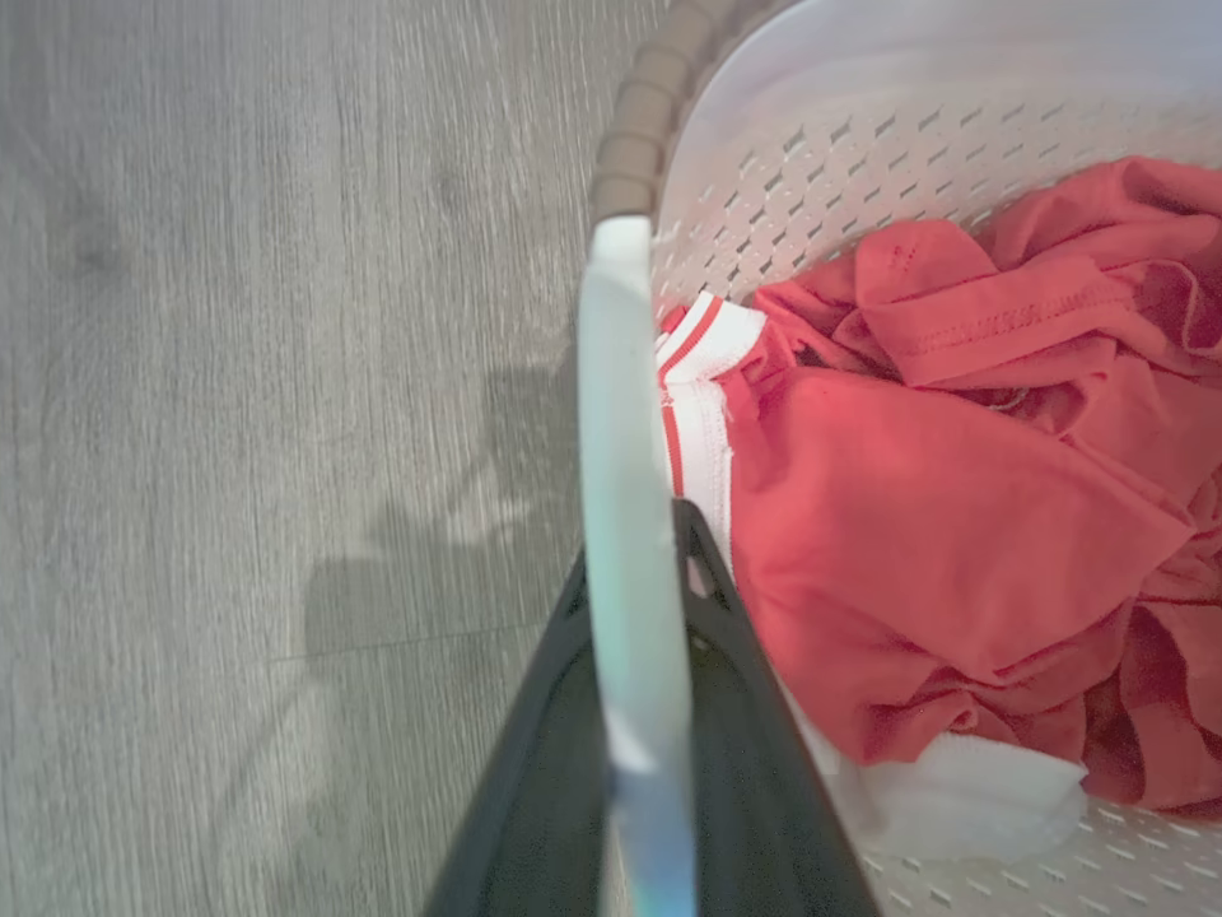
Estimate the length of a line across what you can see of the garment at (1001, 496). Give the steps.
Physical size ≈ 16.5 cm
Edges: (964, 734), (1050, 189)
Apparent size = √((1050 − 964)² + (734 − 189)²) = 552 px
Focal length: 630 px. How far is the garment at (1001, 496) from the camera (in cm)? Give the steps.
Distance = focal length × physical size / apparent size = 630 × 16.5 / 552 = 18.8 cm
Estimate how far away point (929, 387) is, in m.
0.183
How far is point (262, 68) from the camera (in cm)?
25.3
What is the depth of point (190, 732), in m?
0.225
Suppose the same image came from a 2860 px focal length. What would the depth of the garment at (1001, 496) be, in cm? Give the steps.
Distance = focal length × physical size / apparent size = 2860 × 16.5 / 552 = 85.5 cm
